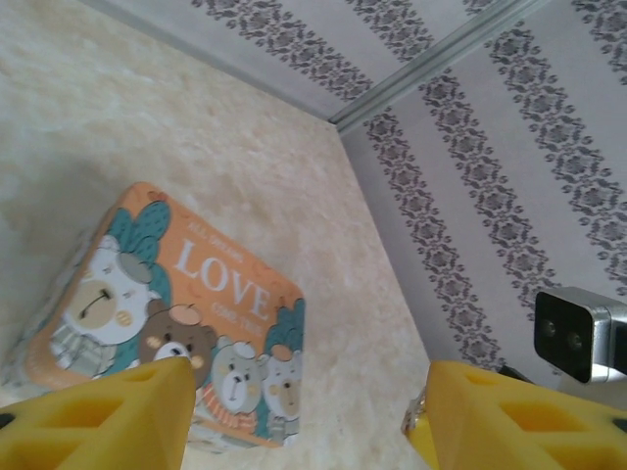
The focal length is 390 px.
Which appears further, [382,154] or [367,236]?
[382,154]

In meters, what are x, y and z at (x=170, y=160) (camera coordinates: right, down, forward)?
(-0.137, -0.078, 0.386)

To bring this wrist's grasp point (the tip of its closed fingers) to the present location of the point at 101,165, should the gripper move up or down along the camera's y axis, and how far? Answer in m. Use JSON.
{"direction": "up", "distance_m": 0.095}

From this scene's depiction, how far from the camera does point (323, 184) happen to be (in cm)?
64.4

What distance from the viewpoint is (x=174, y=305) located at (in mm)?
235

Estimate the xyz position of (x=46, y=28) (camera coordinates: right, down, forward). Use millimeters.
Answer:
(-227, -183, 332)

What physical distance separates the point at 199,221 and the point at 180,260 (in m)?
0.039

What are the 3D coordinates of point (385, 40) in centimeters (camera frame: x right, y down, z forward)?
(13.8, -34.6, 67.1)

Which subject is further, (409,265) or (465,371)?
(409,265)

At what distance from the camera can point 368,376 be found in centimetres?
50.9

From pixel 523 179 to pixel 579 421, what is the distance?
70.3 centimetres

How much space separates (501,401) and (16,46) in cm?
39.8

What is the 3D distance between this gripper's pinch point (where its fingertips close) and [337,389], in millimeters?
381

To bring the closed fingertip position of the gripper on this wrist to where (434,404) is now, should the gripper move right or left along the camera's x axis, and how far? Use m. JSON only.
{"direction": "right", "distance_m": 0.029}

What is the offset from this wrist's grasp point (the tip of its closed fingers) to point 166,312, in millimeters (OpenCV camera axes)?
(-84, 10, 134)

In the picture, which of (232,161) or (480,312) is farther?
(480,312)

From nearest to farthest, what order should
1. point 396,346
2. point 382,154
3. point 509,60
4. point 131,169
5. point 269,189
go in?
point 131,169
point 269,189
point 396,346
point 509,60
point 382,154

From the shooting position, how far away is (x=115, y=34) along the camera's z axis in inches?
15.61

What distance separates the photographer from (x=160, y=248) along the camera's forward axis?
0.243 metres

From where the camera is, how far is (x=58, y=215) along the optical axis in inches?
10.81

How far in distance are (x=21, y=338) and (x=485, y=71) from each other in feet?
2.568

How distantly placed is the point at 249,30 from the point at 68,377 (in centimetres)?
51.8

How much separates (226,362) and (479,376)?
0.638 ft

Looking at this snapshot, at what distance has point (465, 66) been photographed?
72.4 cm

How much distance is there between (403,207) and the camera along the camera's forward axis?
0.787m

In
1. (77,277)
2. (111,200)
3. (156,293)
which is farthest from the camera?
(111,200)

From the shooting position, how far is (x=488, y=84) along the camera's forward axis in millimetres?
702
